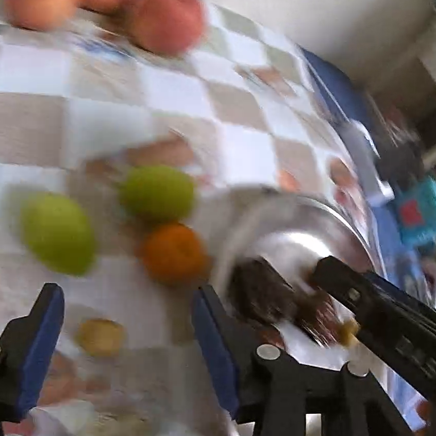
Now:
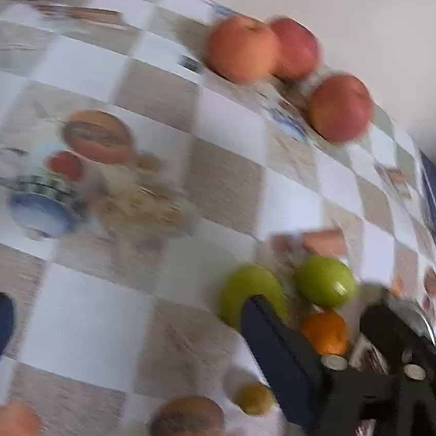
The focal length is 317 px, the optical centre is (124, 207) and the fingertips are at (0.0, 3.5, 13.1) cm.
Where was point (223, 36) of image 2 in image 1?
out of view
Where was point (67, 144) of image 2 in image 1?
out of view
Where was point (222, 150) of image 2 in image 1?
[20, 95]
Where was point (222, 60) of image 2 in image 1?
[22, 14]
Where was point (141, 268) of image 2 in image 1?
out of view
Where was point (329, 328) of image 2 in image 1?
[169, 244]
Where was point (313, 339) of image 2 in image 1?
[150, 260]
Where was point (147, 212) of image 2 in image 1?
out of view
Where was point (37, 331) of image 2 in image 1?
out of view
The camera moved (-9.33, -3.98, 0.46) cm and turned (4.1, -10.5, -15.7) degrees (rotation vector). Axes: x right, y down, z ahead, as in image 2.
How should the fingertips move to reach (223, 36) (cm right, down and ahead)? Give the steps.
In image 1: out of view, so can't triangulate
Depth by eye ≈ 25.1 cm
Right of the camera ≈ 9.1 cm
Down from the camera ≈ -15.7 cm
Offset = (right, down, depth) - fingertips = (9.1, -15.7, 25.1) - (0.0, 3.5, 13.1) = (9.1, -19.2, 12.0) cm
Is that point where the fingertips would close? no
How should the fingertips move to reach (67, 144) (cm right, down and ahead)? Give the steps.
In image 1: out of view, so can't triangulate
Depth by eye ≈ 21.5 cm
Right of the camera ≈ -4.0 cm
Down from the camera ≈ -4.4 cm
Offset = (right, down, depth) - fingertips = (-4.0, -4.4, 21.5) - (0.0, 3.5, 13.1) = (-4.0, -7.9, 8.4) cm
Is that point where the fingertips would close? no
